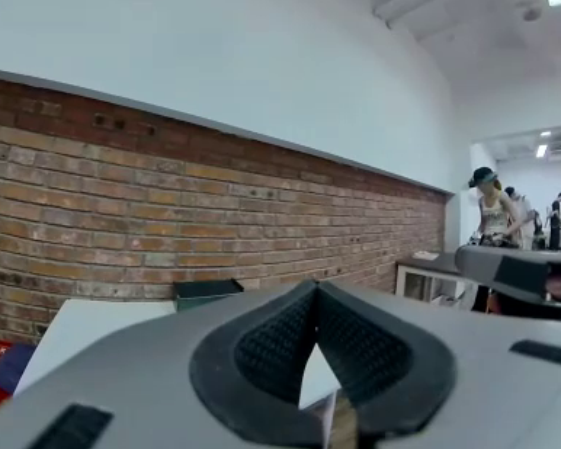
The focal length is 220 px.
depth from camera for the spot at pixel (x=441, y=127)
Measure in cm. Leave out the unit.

194.7

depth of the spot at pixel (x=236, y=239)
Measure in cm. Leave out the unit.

97.4

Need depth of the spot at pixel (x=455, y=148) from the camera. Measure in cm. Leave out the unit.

227.7

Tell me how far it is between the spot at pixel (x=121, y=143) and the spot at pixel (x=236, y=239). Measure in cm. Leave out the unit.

58.8

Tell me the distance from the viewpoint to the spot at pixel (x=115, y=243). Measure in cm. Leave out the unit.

73.1

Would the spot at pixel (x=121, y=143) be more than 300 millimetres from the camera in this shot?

yep

